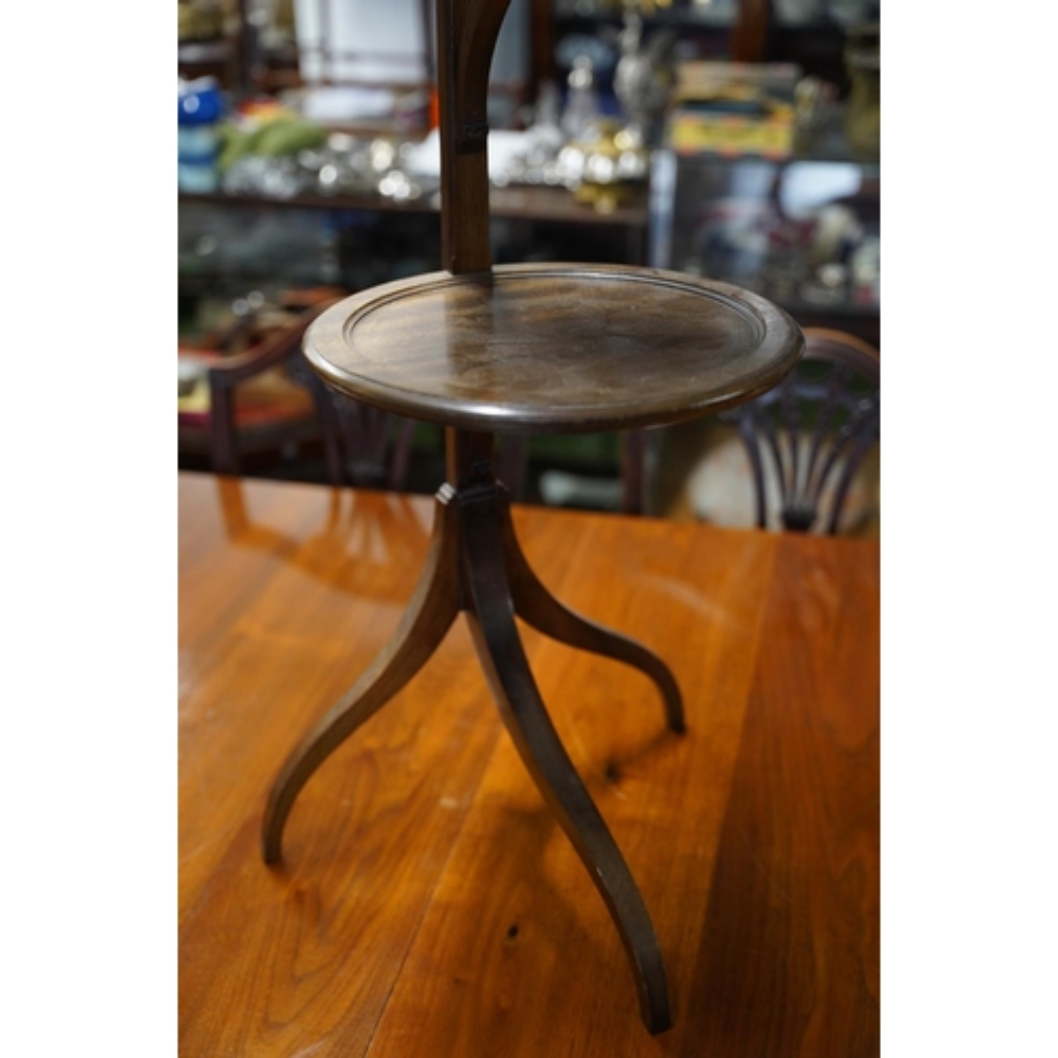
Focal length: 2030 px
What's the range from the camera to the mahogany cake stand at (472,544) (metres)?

Roughly 1.015 metres.

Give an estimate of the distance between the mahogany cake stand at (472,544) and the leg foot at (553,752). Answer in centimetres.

Roughly 11.1 centimetres.

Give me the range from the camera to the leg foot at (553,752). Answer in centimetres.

Roughly 99.4 centimetres.

